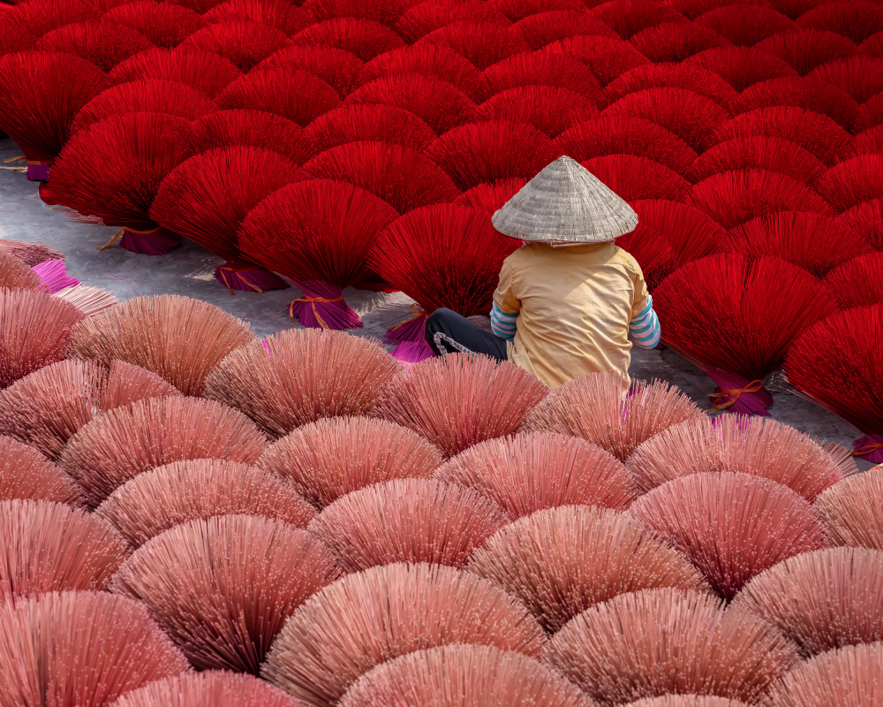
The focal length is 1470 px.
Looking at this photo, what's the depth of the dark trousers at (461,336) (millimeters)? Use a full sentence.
In camera coordinates, the dark trousers at (461,336) has a depth of 4654 millimeters.
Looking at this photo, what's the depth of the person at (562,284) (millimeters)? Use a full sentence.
In camera coordinates, the person at (562,284) has a depth of 4343 millimeters.
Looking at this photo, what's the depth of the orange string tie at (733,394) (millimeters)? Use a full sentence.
In camera coordinates, the orange string tie at (733,394) has a depth of 4664 millimeters.
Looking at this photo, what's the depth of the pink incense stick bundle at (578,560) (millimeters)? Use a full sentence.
In camera coordinates, the pink incense stick bundle at (578,560) has a depth of 3009 millimeters.
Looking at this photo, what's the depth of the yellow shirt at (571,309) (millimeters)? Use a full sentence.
In camera coordinates, the yellow shirt at (571,309) has a depth of 4328 millimeters.
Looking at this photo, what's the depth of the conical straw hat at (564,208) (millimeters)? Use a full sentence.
In camera coordinates, the conical straw hat at (564,208) has a depth of 4258 millimeters.
